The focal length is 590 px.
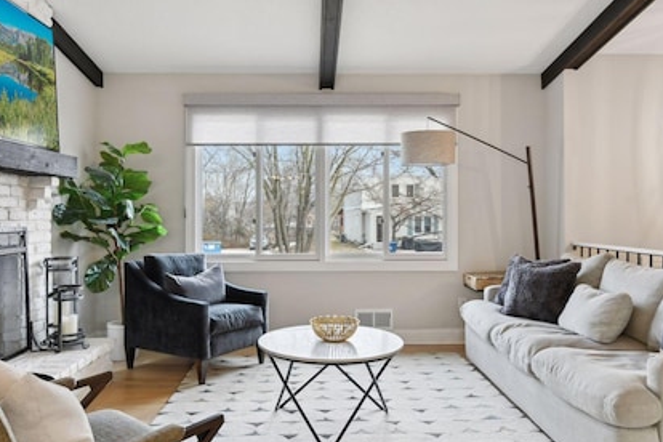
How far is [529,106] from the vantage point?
5244 millimetres

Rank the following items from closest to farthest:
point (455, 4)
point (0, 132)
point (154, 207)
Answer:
point (0, 132) < point (455, 4) < point (154, 207)

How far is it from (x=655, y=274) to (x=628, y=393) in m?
1.32

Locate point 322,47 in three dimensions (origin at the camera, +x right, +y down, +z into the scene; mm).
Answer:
(-68, -1327, 4495)

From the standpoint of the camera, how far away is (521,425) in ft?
10.5

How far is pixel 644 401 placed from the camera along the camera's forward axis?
90.2 inches

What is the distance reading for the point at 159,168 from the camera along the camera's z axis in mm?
5142

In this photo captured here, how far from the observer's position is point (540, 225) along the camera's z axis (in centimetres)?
525

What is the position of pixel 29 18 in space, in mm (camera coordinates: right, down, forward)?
(-1924, -1292, 3722)

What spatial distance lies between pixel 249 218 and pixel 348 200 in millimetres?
899

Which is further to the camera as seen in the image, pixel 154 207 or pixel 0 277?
pixel 154 207

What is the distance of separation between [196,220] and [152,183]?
50 centimetres

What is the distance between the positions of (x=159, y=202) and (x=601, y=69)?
390 cm

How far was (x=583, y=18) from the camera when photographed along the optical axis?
4259mm

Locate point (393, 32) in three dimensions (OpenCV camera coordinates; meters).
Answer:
(0.46, -1.42, 4.45)

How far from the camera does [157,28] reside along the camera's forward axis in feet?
14.4

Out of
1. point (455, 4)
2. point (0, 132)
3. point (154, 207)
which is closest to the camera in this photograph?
point (0, 132)

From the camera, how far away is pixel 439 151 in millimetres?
4077

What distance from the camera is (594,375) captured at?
2.53 m

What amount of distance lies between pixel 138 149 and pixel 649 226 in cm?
423

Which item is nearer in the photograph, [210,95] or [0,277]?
[0,277]

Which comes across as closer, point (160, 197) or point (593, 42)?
point (593, 42)

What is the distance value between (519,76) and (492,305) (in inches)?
85.5
